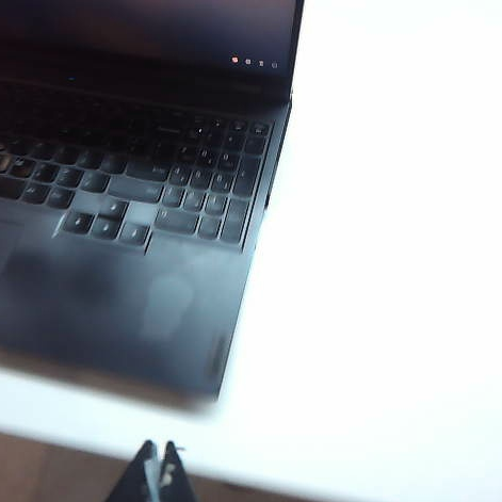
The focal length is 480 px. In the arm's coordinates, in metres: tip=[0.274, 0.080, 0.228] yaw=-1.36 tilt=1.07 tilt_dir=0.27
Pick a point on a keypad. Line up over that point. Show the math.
Keypad: pixel (173, 191)
Going straight down, the gripper lands at: (227, 499)
Gap right in the image ≈ -0.034 m
Gap up in the image ≈ 0.193 m
Image right, in the arm's axes = (cos(yaw), sin(yaw)) = (cos(-1.36), sin(-1.36)) = (0.209, -0.978)
Image up, in the arm's axes = (-sin(yaw), cos(yaw)) = (0.978, 0.209)
Move = gap right * image right + gap up * image up = -0.034 * (0.209, -0.978) + 0.193 * (0.978, 0.209) = (0.182, 0.074) m
New position = tip + move = (0.274, 0.080) + (0.182, 0.074) = (0.456, 0.154) m
Length of the move = sqrt(0.182^2 + 0.074^2) = 0.196 m
Lined up to begin with (within 0.02 m)? 0.196 >= 0.02, so no
